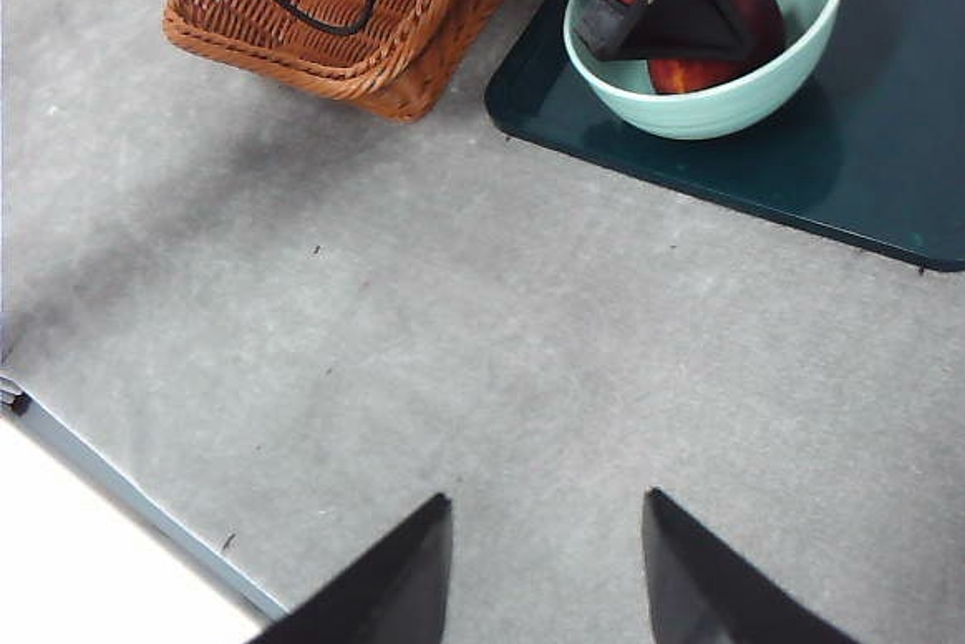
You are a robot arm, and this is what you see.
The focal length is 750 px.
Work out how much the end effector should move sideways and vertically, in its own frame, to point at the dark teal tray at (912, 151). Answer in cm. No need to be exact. Right by 16 cm / up by 3 cm
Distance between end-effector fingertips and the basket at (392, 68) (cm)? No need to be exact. 30 cm
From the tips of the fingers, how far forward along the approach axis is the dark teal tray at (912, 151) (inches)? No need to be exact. 9 in
